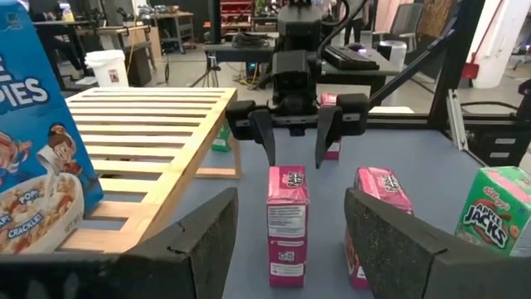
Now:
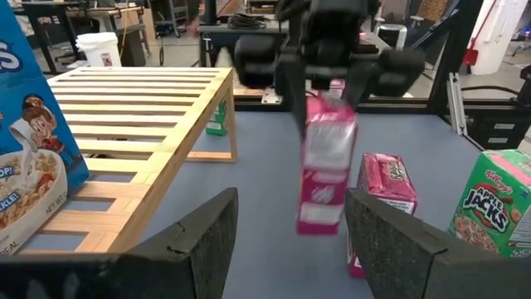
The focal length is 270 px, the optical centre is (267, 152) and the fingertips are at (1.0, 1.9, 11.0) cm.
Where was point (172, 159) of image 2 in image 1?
[181, 179]
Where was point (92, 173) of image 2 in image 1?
[106, 193]
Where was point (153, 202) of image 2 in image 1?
[162, 220]
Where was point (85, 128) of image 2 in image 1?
[98, 149]
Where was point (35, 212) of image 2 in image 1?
[55, 231]
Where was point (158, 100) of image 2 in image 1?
[167, 121]
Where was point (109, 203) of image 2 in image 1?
[122, 222]
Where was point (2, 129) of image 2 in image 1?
[30, 155]
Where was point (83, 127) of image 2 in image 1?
[95, 148]
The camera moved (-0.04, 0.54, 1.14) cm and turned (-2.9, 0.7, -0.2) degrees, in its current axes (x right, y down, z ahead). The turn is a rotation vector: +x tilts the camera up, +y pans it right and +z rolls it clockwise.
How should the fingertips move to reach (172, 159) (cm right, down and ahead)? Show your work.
In image 1: (181, 179)
Lens distortion: small
With the camera's turn undone = (181, 179) rotated by (2.9, -0.7, 0.2) degrees = (178, 165)
Parallax in x = 178 - 172 = 6 px, too small to triangulate
Estimated depth ≈ 20.7 cm
Right of the camera = (x - centre x) × depth / focal length = (172 - 267) × 20.7 / 270 = -7.3 cm
Down from the camera = (y - centre y) × depth / focal length = (159 - 152) × 20.7 / 270 = 0.5 cm
Offset = (right, down, depth) - fingertips = (-7.3, 0.5, 20.7) - (1.0, 1.9, 11.0) = (-8.3, -1.4, 9.7) cm
Between the fingers? no
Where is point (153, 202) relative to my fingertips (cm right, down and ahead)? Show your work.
In image 1: (162, 220)
Lens distortion: small
With the camera's turn undone = (162, 220) rotated by (2.9, -0.7, 0.2) degrees = (159, 206)
Parallax in x = 159 - 153 = 6 px, too small to triangulate
Estimated depth ≈ 17.6 cm
Right of the camera = (x - centre x) × depth / focal length = (153 - 267) × 17.6 / 270 = -7.4 cm
Down from the camera = (y - centre y) × depth / focal length = (202 - 152) × 17.6 / 270 = 3.3 cm
Offset = (right, down, depth) - fingertips = (-7.4, 3.3, 17.6) - (1.0, 1.9, 11.0) = (-8.4, 1.4, 6.6) cm
Between the fingers? no
